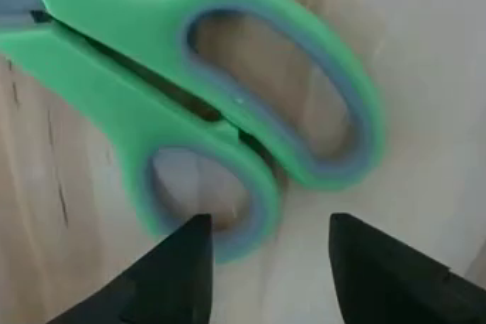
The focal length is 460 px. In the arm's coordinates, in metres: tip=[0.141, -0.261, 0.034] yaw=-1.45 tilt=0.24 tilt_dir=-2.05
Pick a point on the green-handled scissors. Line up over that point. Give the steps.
Green-handled scissors: at (92, 10)
Going straight down, the gripper lands at: (249, 182)
Error right in the picture ≈ -0.036 m
Error up in the picture ≈ 0.050 m
Picture right, in the arm's axes = (cos(yaw), sin(yaw)) = (cos(-1.45), sin(-1.45)) = (0.121, -0.993)
Picture up, in the arm's axes = (-sin(yaw), cos(yaw)) = (0.993, 0.121)
Move = error right × picture right + error up × picture up = -0.036 × (0.121, -0.993) + 0.050 × (0.993, 0.121) = (0.045, 0.042) m
New position = tip + move = (0.141, -0.261) + (0.045, 0.042) = (0.186, -0.219) m
Length of the move = √(0.045² + 0.042²) = 0.062 m
Already lined up (within 0.02 m)? 0.062 ≥ 0.02, so no
